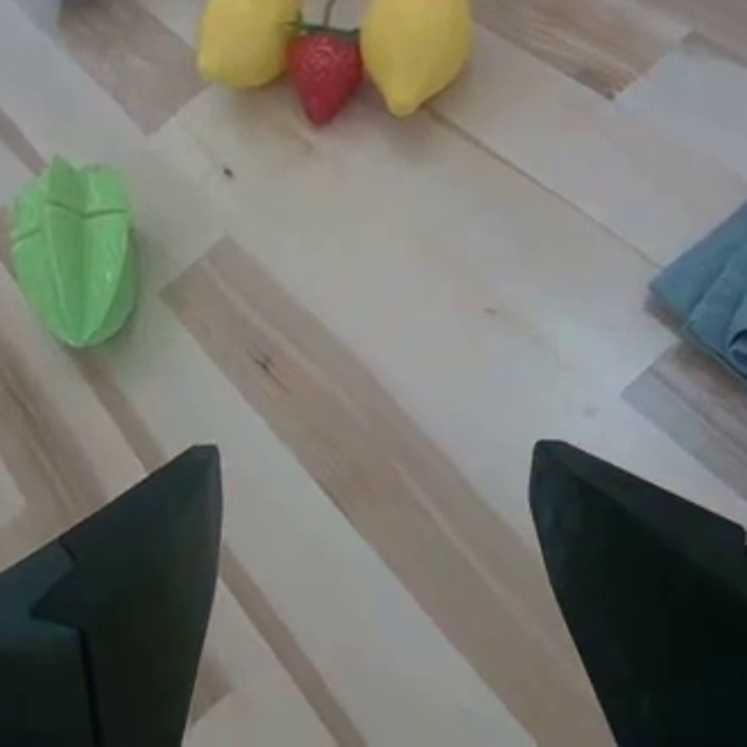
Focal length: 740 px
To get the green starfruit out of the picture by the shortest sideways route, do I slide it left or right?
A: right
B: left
B
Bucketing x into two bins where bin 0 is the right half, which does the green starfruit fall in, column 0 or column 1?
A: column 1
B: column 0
A
